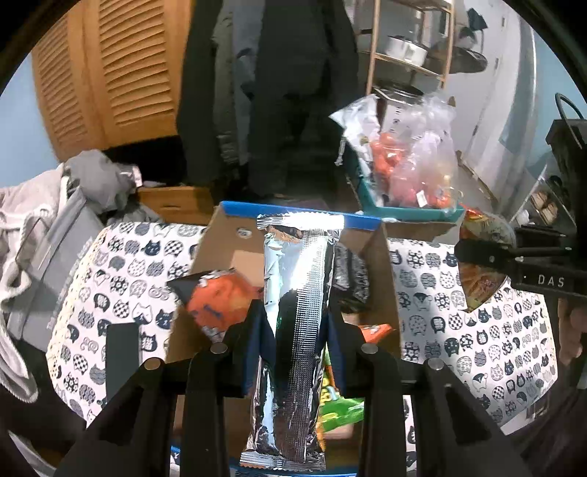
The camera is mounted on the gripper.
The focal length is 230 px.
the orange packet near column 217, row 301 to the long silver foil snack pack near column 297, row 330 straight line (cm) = 11.6
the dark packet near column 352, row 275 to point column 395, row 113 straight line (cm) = 62.4
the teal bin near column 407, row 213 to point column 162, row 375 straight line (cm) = 58.4
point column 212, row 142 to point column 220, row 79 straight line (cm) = 16.8
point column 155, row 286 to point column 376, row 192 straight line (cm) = 55.8
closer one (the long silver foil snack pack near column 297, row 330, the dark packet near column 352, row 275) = long silver foil snack pack
